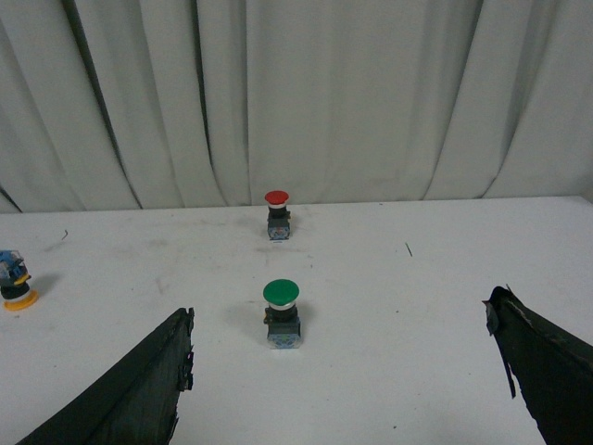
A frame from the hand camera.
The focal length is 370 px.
Along the camera's viewing axis, pixel (220,333) is 443 mm out.
Of pixel (519,205) and pixel (359,326), the one sitting further away is pixel (519,205).
The distance from the camera to pixel (225,251) comes out to 587 mm.
The depth of pixel (330,349) is 417 mm.
Pixel (269,184) sits deeper in the scene than pixel (113,400), by 617 mm.
